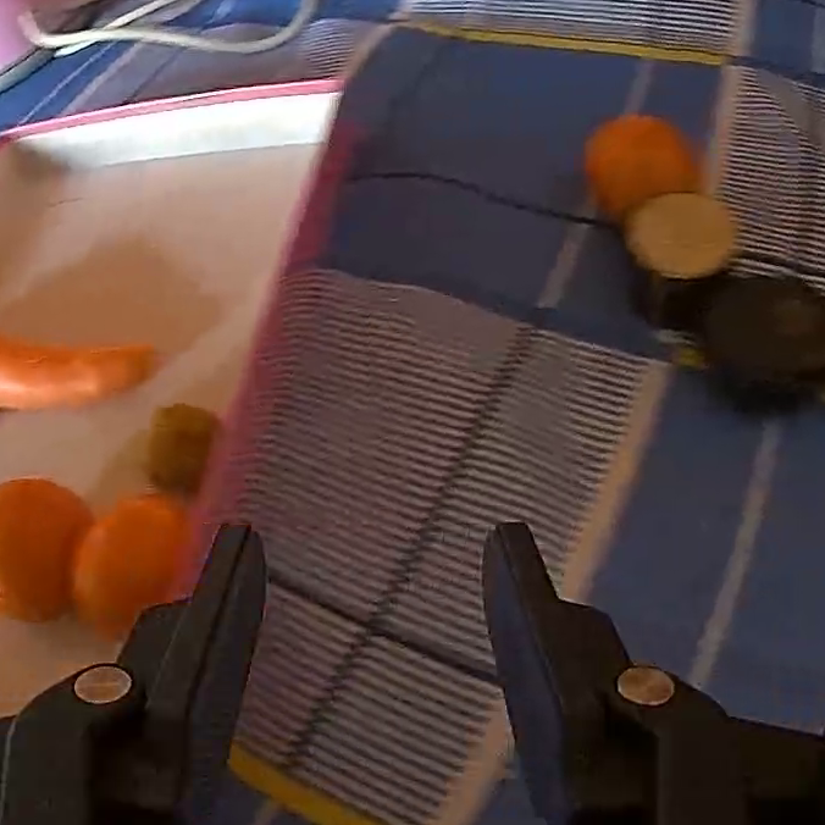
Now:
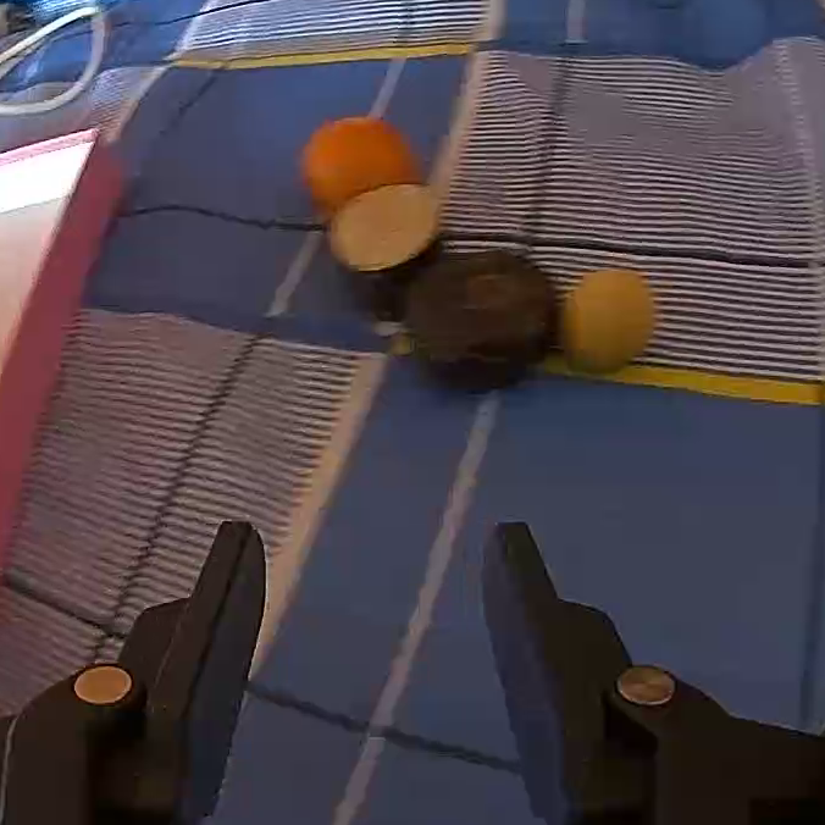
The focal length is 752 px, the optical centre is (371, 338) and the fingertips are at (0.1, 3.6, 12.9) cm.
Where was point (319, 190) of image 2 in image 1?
[606, 186]
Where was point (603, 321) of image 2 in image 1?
out of view
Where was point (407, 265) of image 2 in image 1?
[709, 278]
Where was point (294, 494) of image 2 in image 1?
[583, 498]
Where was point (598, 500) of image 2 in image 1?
out of view
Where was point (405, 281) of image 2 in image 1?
[701, 293]
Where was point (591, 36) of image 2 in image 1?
out of view
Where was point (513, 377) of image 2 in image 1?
[797, 403]
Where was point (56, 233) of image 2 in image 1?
[310, 186]
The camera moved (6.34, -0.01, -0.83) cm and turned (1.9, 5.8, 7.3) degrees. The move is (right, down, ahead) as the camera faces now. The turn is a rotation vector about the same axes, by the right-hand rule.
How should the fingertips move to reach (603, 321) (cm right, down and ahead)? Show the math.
In image 1: out of view, so can't triangulate
Depth ~ 19.5 cm
Right of the camera ~ 6.2 cm
Down from the camera ~ -0.5 cm
Offset = (right, down, depth) - fingertips = (6.2, -0.5, 19.5) - (0.1, 3.6, 12.9) = (6.1, -4.1, 6.6) cm
Is that point where the fingertips would close? no
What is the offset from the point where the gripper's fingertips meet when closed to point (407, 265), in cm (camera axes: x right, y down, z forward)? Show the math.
In image 1: (709, 278)
Lens distortion: too large to triangulate
Depth ~ 21.8 cm
Right of the camera = (x - centre x) * depth / focal length = (407 - 371) * 21.8 / 752 = 1.0 cm
Down from the camera = (y - centre y) * depth / focal length = (265 - 338) * 21.8 / 752 = -2.1 cm
Offset = (right, down, depth) - fingertips = (1.0, -2.1, 21.8) - (0.1, 3.6, 12.9) = (0.9, -5.7, 8.9) cm
Is that point where the fingertips would close? no
